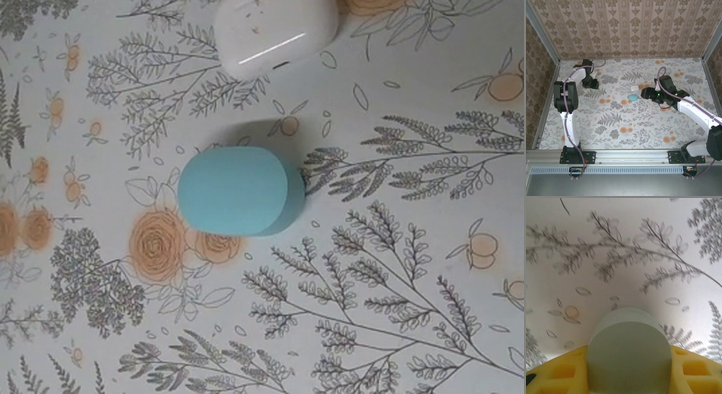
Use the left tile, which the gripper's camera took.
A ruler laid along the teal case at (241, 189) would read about 6.1 centimetres.
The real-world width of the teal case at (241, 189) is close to 4.0 centimetres.
